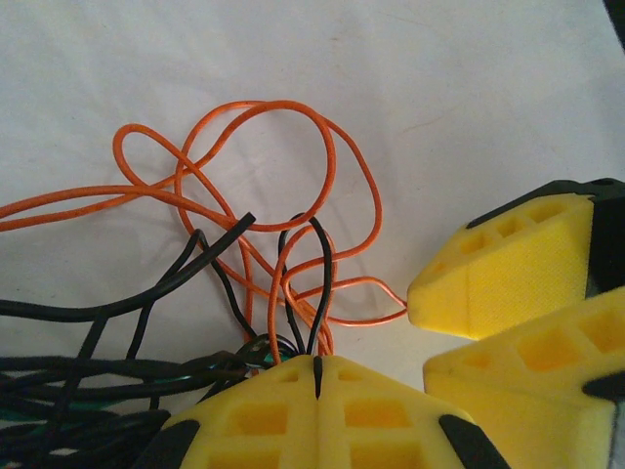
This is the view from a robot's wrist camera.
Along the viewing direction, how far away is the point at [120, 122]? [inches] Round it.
4in.
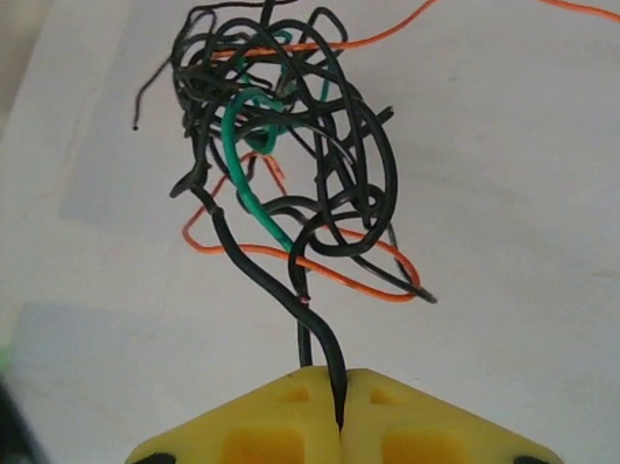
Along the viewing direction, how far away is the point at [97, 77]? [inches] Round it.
18in.
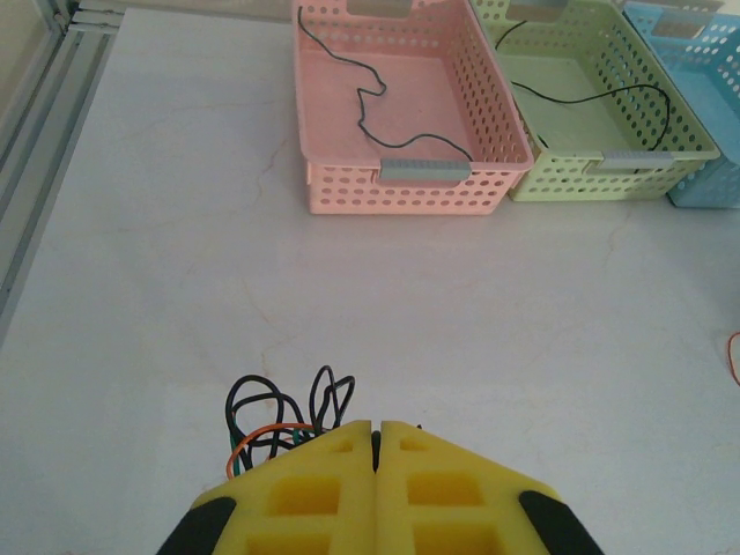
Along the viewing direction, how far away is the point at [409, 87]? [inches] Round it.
22in.
